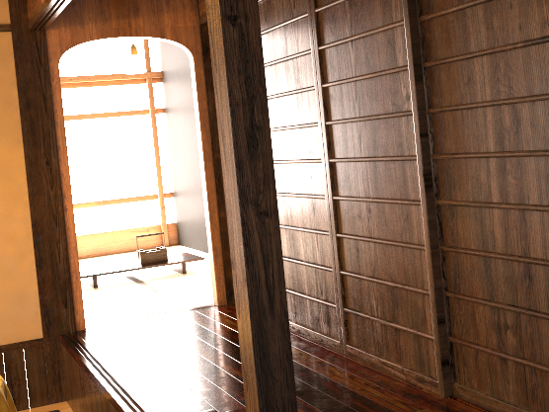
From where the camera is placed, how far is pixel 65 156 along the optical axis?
5.89 metres

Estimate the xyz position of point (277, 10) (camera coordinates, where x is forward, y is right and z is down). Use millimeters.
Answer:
(4897, 19, -1104)

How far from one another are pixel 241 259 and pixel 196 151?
23.7ft

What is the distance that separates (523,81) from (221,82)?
4.20ft

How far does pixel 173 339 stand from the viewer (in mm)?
5403

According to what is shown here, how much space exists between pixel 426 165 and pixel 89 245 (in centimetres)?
713

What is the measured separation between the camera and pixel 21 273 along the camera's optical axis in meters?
5.82

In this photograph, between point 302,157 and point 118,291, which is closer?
point 302,157

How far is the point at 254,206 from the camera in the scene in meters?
2.24

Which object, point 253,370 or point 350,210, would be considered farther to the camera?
point 350,210

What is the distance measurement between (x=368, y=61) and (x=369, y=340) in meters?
1.36

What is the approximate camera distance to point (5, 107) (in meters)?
5.74

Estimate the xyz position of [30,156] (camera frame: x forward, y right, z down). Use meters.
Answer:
(5.81, -1.59, -0.33)

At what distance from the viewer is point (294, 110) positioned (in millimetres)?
4845

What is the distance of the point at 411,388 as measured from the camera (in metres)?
3.86

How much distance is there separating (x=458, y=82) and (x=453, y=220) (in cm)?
57

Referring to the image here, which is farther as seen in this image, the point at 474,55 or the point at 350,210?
the point at 350,210

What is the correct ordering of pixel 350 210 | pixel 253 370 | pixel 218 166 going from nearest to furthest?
1. pixel 253 370
2. pixel 350 210
3. pixel 218 166

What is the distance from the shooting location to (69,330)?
19.5 feet

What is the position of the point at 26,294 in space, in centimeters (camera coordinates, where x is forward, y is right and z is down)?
(584, -160, 57)

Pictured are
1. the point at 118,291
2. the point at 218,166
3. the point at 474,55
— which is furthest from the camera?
the point at 118,291

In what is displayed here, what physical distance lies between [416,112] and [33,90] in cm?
310

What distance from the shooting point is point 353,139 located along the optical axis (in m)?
4.21
